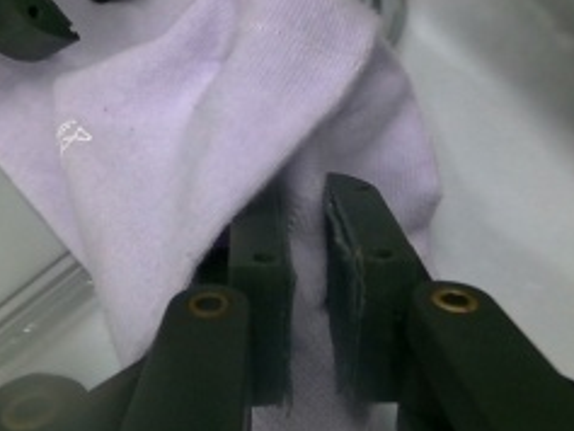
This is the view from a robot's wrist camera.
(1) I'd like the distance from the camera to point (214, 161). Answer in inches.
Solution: 3.7
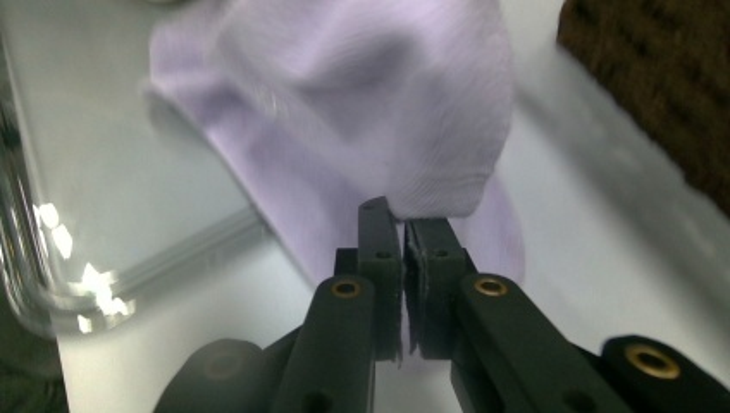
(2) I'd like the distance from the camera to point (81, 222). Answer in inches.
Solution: 5.6
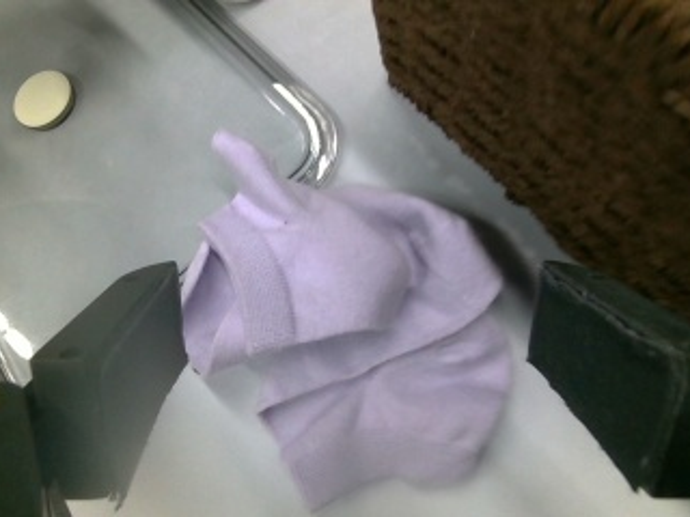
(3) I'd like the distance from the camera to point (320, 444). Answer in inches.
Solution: 7.2
